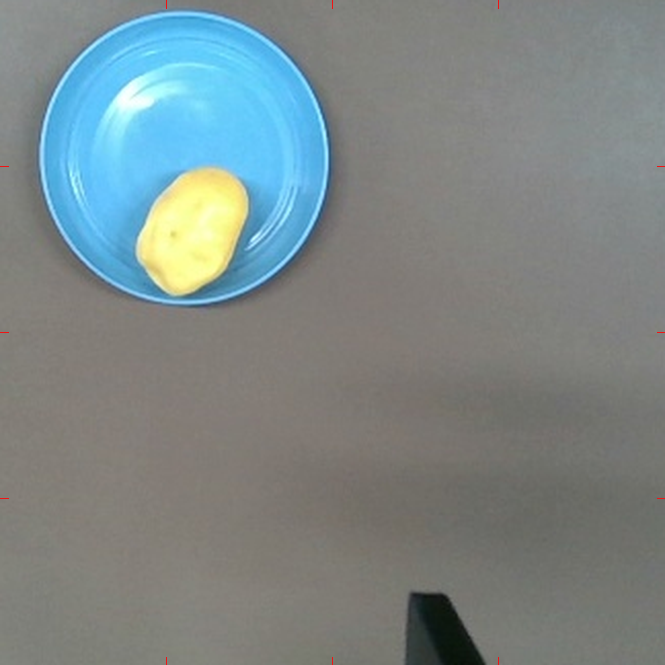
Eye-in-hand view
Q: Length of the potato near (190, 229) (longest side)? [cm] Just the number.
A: 9.3
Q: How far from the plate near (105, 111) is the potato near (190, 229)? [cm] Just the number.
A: 10.9
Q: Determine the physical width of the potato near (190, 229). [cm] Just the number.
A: 6.4
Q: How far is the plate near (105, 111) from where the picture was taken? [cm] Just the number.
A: 55.9
